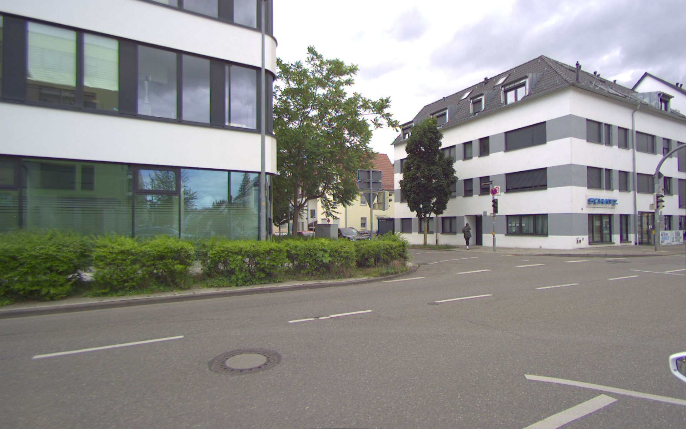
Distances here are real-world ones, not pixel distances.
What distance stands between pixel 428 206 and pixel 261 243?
19576 mm

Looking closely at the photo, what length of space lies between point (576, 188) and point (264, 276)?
1979 cm

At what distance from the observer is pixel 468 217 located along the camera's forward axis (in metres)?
27.7

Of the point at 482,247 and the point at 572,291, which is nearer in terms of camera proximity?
the point at 572,291

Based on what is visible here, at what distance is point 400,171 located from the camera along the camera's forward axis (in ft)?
112

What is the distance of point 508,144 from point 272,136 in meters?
17.5

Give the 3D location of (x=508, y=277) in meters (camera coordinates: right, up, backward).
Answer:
(4.44, -1.57, -9.58)

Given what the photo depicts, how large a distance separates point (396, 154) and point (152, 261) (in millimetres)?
27882

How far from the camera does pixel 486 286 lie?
8023 mm

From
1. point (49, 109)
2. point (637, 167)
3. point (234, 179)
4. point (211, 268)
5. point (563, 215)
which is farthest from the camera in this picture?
point (637, 167)

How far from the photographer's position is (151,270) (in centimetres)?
862

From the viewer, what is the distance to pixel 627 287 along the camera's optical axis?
25.2 ft

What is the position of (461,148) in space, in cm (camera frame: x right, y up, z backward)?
(907, 519, -2761)

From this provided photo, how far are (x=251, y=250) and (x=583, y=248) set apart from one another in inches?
682

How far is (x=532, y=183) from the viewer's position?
22.6 meters

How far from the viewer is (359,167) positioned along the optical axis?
56.3 ft

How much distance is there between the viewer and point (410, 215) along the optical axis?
32.7 metres

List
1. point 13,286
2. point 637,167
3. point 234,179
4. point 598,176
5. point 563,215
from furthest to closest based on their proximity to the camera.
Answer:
1. point 637,167
2. point 598,176
3. point 563,215
4. point 234,179
5. point 13,286

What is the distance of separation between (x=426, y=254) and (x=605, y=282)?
9738 mm

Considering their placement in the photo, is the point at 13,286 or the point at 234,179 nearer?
the point at 13,286

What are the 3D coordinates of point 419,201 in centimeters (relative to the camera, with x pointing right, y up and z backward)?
(568, 114, -2691)

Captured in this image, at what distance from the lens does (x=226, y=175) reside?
1503 centimetres

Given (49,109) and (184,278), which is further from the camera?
(49,109)
